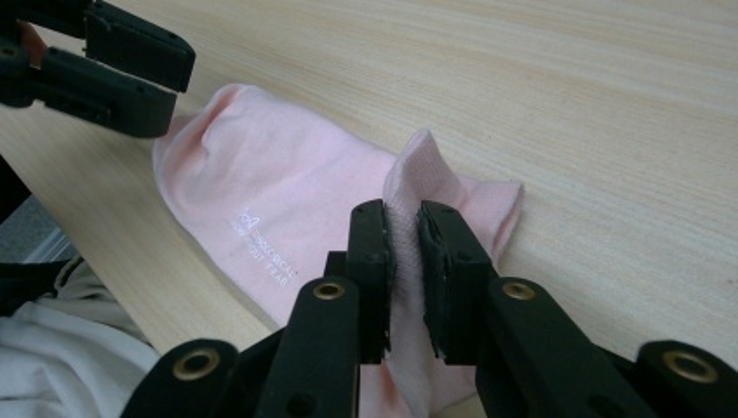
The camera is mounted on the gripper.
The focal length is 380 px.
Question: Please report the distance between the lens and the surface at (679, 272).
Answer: 116 mm

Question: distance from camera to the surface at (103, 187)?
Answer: 217 mm

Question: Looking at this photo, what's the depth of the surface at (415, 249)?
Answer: 96 mm

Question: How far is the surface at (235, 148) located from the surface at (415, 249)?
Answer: 111 mm

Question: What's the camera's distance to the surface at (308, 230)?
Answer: 142 mm

